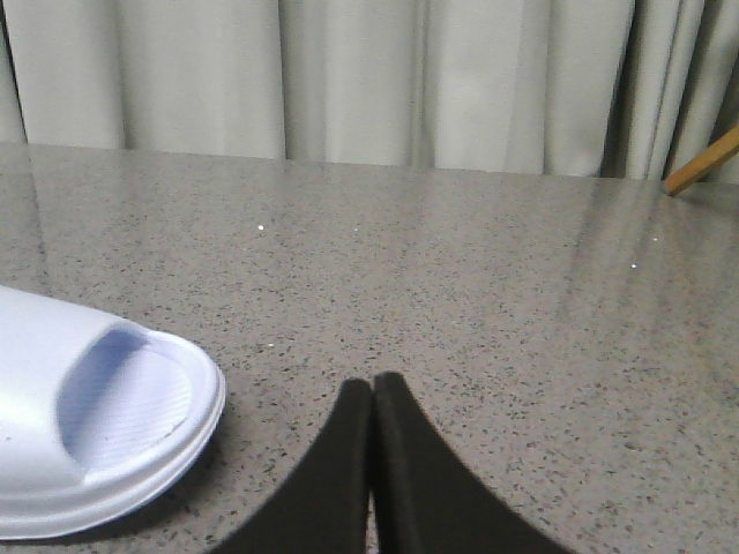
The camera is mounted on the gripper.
<question>How much distance separates the camera from the spot at column 358, row 442?</question>
<answer>The z-distance from the camera to the spot at column 358, row 442 is 87 mm.</answer>
<question>Work out how far the spot at column 499, row 70 is from the camera's viewpoint.</question>
<answer>Along the camera's viewing axis, the spot at column 499, row 70 is 596 mm out.</answer>
<question>how about the spot at column 687, row 360, is it farther than 600 mm from the camera
Answer yes or no.</question>
<answer>no</answer>
<question>How far back from the lens is the spot at column 378, row 61?</question>
<answer>The camera's distance to the spot at column 378, row 61 comes out to 585 mm.</answer>
<question>The spot at column 476, row 61 closer than the spot at column 343, row 528? Answer yes or no.</question>
<answer>no</answer>
<question>Calculate the distance from the spot at column 476, row 61 to the spot at column 378, row 61.</question>
<answer>A straight line from the spot at column 476, row 61 to the spot at column 378, row 61 would be 102 mm long.</answer>
